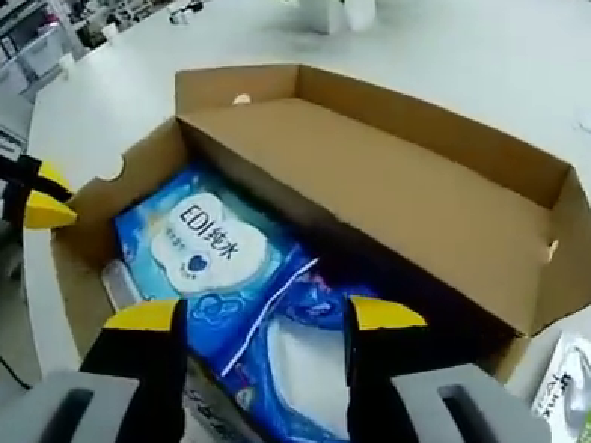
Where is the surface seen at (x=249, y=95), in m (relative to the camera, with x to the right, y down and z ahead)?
(-0.046, -0.127, 0.302)

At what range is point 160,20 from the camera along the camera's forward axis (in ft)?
3.221

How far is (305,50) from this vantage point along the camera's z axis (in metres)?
0.459

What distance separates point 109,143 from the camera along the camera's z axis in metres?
0.446

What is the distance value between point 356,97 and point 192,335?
25.1cm

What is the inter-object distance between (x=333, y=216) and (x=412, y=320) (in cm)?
7.5

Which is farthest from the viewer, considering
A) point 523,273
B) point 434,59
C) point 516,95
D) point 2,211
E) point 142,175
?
point 434,59

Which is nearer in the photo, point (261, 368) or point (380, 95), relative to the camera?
point (261, 368)

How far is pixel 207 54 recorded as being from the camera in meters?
0.563

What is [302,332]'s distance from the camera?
16.3cm

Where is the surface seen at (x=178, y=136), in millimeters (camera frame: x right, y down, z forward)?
(-104, -74, 263)

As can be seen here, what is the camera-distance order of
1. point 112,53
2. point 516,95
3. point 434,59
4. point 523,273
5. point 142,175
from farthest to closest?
point 112,53, point 434,59, point 516,95, point 142,175, point 523,273

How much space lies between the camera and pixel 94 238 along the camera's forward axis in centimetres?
24.8

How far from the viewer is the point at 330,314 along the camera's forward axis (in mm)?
163

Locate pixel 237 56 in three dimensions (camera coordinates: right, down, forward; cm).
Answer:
(-10.3, -29.9, 51.5)

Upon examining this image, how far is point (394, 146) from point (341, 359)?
0.577ft

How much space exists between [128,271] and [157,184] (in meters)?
0.086

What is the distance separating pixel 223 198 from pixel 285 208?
0.080 meters

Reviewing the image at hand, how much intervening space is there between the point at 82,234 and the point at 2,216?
0.270ft

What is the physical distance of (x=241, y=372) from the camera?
15.9cm

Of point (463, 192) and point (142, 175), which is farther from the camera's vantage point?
point (142, 175)

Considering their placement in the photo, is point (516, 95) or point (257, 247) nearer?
point (257, 247)

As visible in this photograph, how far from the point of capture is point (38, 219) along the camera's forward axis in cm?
18.6
